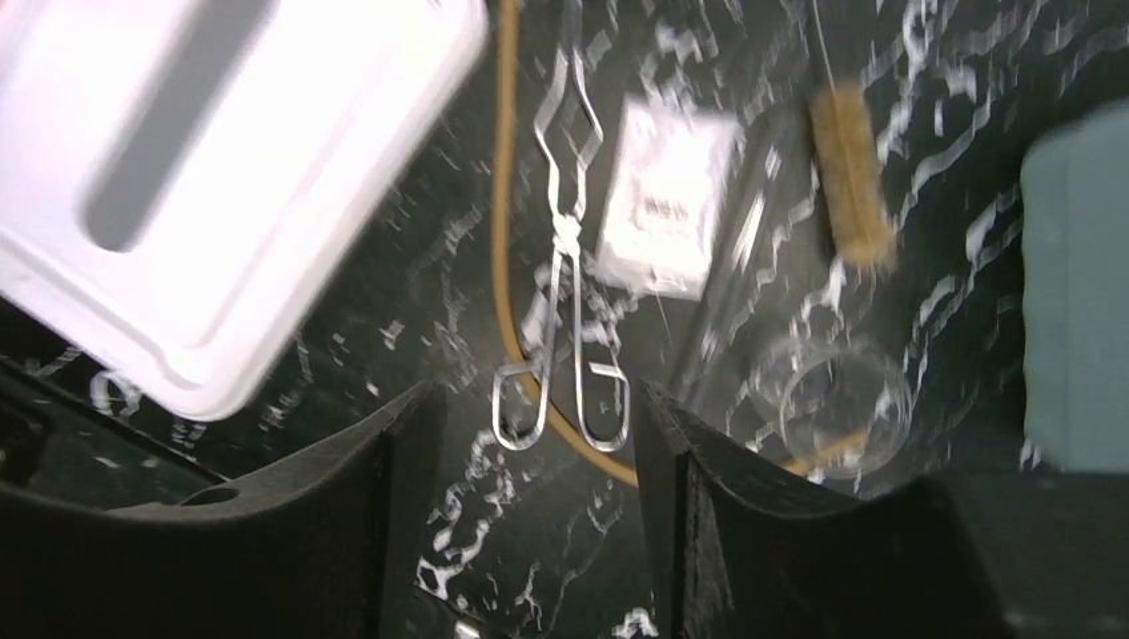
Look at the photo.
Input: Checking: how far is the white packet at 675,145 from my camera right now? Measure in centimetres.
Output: 30.2 centimetres.
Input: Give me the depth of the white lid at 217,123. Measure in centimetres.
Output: 29.9 centimetres.
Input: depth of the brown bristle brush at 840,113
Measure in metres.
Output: 0.284 metres.
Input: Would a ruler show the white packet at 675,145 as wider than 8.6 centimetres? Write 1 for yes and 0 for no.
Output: 0
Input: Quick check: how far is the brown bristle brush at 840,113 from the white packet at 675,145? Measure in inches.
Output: 3.2 inches.
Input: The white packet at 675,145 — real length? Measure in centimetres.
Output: 9.5 centimetres.
